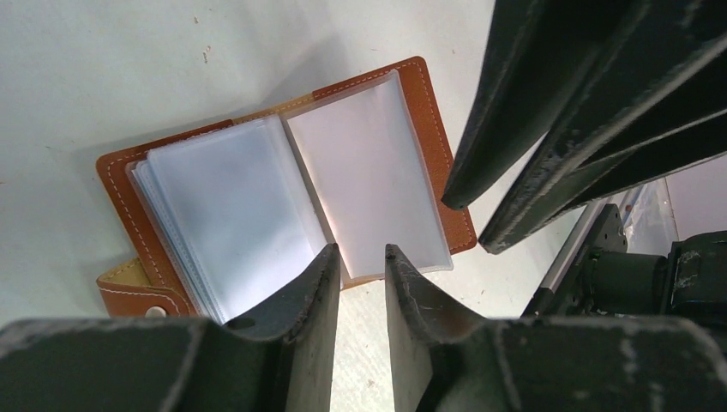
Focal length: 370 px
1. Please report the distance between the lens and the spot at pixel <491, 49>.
about 4.0 inches
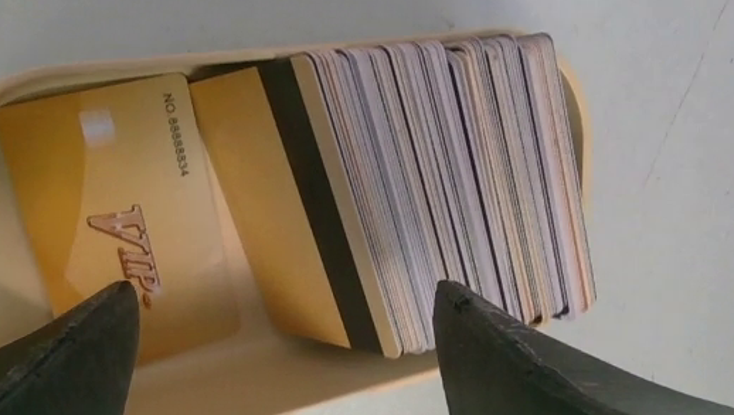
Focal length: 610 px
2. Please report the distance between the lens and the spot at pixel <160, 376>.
about 7.3 inches
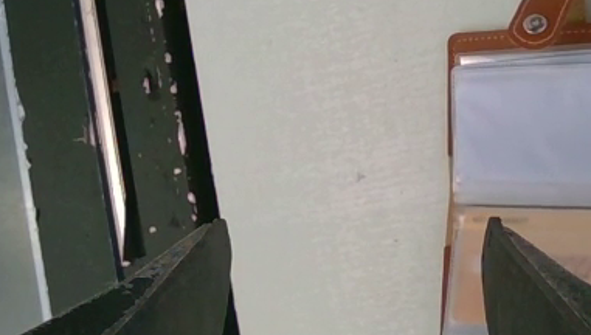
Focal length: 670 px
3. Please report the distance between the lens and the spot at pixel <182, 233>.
about 15.3 inches
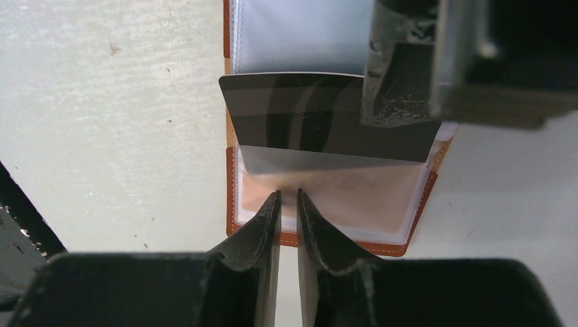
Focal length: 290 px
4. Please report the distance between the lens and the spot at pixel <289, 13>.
about 4.4 inches
